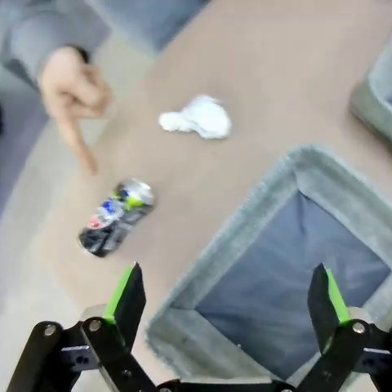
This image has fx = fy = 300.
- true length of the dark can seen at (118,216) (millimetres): 120
